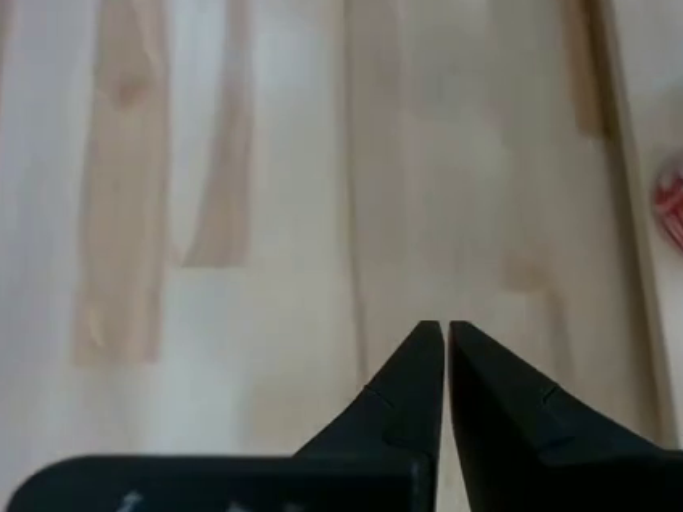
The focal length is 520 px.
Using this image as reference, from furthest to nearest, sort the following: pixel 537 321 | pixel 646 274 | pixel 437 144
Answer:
pixel 437 144
pixel 537 321
pixel 646 274

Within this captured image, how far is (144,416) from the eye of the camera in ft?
0.879

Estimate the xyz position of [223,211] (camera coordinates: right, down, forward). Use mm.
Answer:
(-62, -24, 292)

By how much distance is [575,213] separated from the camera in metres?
0.300

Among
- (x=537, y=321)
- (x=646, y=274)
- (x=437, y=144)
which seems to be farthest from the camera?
(x=437, y=144)

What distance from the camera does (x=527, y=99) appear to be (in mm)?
315

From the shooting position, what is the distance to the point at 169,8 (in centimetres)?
31.6

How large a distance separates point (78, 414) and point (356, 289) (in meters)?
0.148

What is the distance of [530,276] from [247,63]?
0.672 ft

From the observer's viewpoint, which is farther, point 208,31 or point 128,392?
point 208,31

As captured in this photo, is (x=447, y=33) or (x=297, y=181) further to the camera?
(x=447, y=33)

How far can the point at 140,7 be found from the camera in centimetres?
31.5

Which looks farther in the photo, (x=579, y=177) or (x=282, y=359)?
(x=579, y=177)

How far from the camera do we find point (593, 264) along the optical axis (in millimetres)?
293

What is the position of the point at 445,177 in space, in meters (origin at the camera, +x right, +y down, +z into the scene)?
(0.061, -0.046, 0.302)

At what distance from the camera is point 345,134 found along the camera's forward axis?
11.99 inches

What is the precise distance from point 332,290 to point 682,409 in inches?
7.29

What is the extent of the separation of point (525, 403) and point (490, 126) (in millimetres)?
270

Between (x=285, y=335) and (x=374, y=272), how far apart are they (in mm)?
58

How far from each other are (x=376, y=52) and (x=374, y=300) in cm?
15.1

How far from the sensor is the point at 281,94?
308 millimetres

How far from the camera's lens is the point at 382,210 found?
29.6 cm

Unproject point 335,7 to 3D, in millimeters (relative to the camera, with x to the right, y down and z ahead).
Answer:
(-3, -152, 322)
